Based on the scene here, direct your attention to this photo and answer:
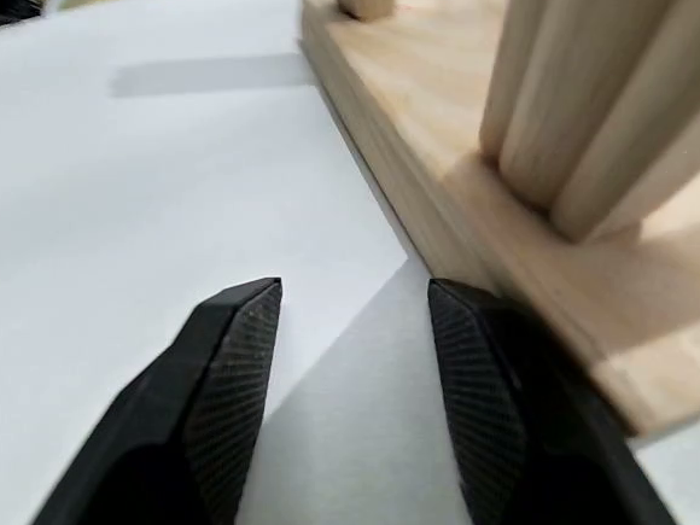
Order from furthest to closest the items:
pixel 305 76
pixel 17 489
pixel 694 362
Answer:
pixel 305 76, pixel 17 489, pixel 694 362

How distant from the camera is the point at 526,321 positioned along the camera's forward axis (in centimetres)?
6.4

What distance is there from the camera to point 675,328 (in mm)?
62

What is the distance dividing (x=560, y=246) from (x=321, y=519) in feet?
0.241

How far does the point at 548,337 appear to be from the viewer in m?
0.065

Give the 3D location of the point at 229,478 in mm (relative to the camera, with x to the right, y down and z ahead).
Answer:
(-22, 39, 65)

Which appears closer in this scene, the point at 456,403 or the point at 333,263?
the point at 456,403

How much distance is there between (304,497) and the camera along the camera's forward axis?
0.076 m

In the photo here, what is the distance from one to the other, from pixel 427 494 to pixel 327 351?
0.040 metres

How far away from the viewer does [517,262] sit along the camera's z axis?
2.78 inches

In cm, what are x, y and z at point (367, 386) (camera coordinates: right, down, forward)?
(0.4, 3.1, 9.0)

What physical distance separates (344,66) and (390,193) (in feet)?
0.168

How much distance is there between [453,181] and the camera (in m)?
0.086

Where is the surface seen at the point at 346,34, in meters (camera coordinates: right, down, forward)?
(-0.001, -0.087, 0.145)

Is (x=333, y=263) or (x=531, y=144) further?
(x=333, y=263)

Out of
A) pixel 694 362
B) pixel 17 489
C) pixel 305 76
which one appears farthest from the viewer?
pixel 305 76

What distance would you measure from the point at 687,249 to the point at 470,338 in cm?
4.9

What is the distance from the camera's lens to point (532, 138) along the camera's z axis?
0.071 m

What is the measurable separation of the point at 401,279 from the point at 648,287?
5.9 cm

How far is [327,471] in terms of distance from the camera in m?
0.078

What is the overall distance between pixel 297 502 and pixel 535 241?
2.89 inches

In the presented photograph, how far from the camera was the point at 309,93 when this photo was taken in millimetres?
181

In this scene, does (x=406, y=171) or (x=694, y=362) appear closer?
(x=694, y=362)
